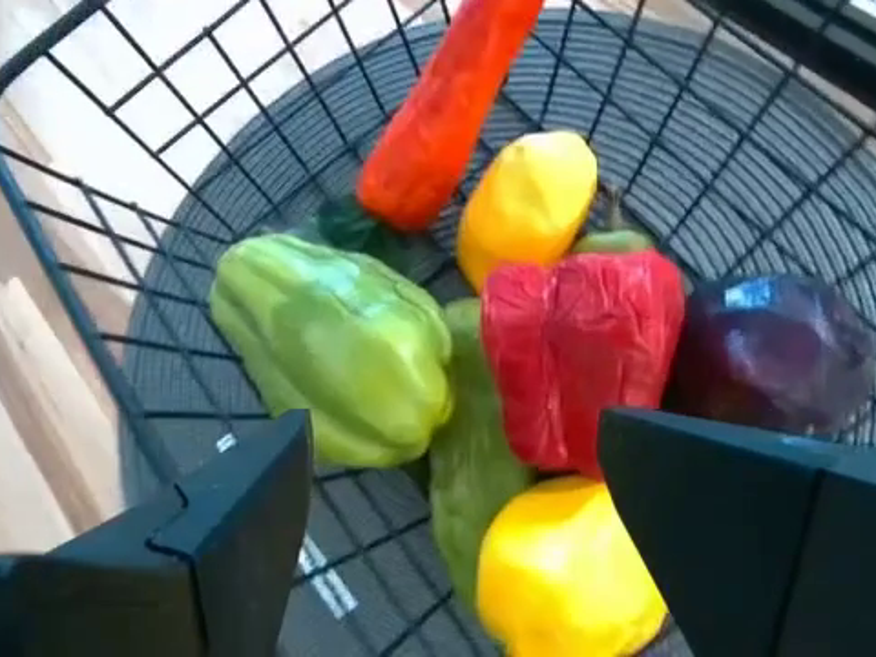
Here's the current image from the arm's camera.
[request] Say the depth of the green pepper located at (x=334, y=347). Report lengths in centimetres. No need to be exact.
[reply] approx. 19 cm
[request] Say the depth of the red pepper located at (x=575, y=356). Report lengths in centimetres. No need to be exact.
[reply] approx. 18 cm
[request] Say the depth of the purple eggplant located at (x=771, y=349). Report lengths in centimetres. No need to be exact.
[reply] approx. 19 cm
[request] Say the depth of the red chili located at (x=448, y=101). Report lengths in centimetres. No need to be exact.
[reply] approx. 24 cm
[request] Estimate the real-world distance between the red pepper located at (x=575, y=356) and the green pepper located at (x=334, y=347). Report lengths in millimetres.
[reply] approx. 75 mm
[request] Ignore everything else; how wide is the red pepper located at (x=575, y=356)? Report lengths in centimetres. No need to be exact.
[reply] approx. 5 cm
